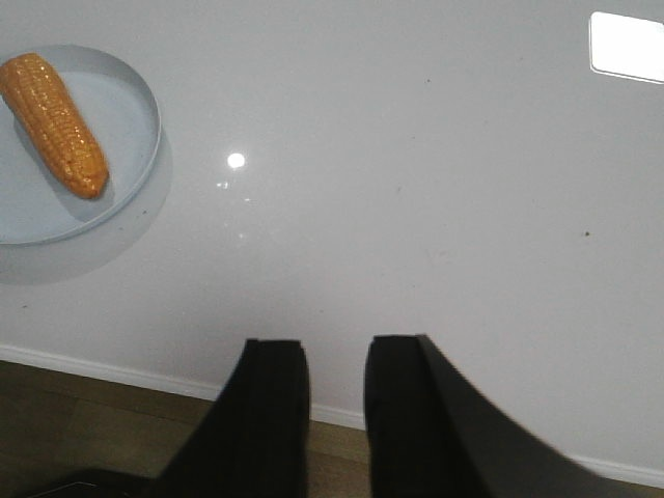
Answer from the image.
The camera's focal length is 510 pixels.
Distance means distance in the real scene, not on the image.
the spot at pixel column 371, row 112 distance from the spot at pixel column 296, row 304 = 18.4 centimetres.
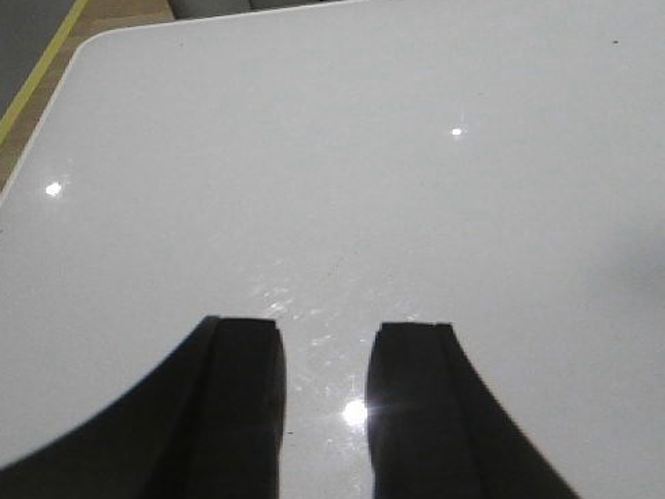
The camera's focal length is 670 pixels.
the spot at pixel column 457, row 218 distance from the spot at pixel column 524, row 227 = 5.2 centimetres.
